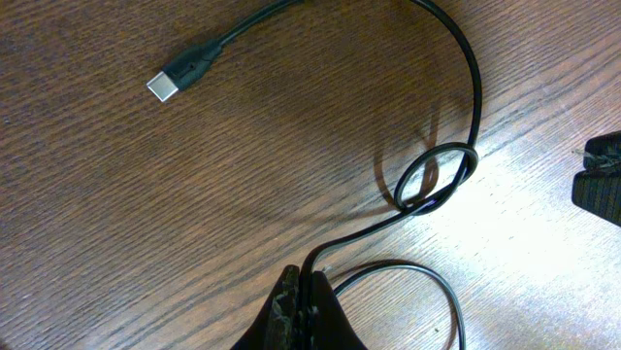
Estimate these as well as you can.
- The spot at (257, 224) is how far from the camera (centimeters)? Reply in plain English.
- The range from the camera to the spot at (257, 224) is 13.4 cm.
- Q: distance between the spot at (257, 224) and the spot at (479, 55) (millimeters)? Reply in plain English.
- The distance separating the spot at (257, 224) and the spot at (479, 55) is roughly 135 mm.
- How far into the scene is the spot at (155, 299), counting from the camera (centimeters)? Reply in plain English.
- From where the picture was taken, the spot at (155, 299) is about 12.6 cm away.
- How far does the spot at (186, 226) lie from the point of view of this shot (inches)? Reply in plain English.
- The spot at (186, 226) sits 4.9 in from the camera.
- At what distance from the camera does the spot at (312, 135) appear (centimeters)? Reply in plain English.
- The camera sees the spot at (312, 135) at a depth of 13.5 cm.
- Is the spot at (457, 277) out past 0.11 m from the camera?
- yep
